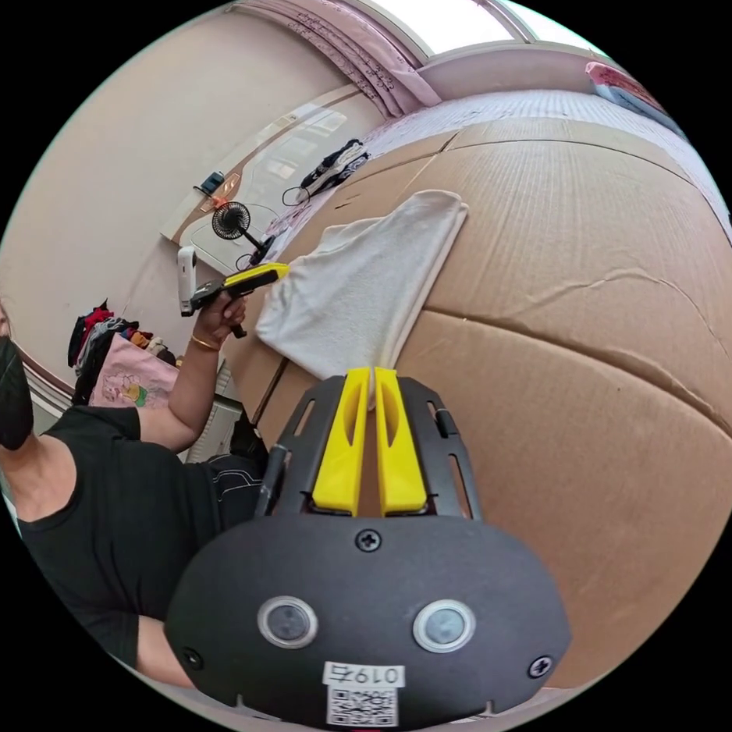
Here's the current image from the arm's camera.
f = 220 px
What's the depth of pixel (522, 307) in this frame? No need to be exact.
About 0.23m.
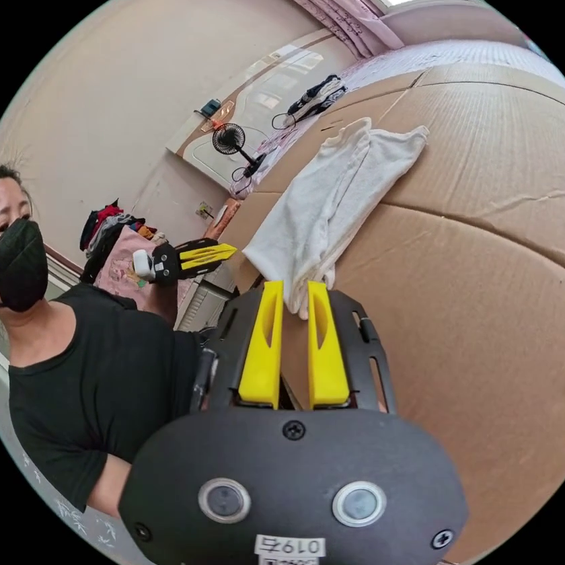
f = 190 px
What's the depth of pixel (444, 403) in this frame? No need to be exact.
About 0.13m.
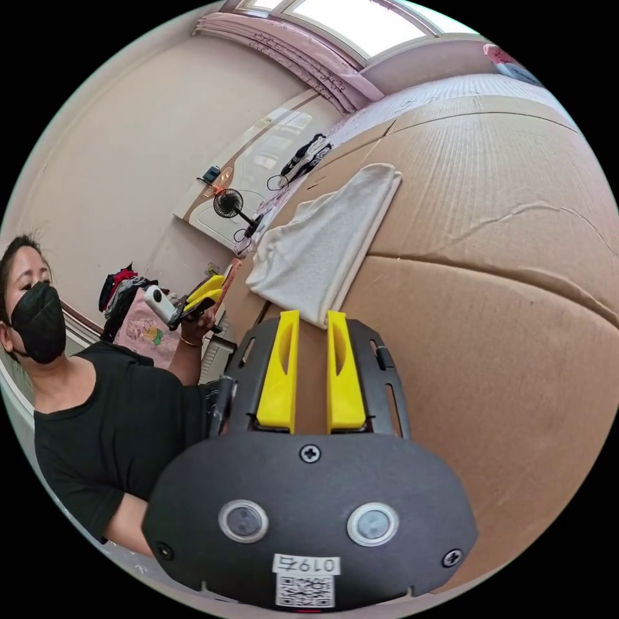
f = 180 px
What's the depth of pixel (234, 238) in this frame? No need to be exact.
About 2.00m.
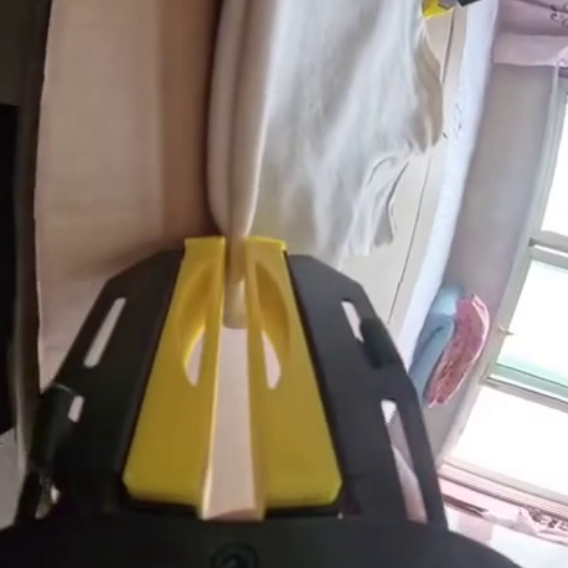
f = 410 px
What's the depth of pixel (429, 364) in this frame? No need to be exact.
About 3.18m.
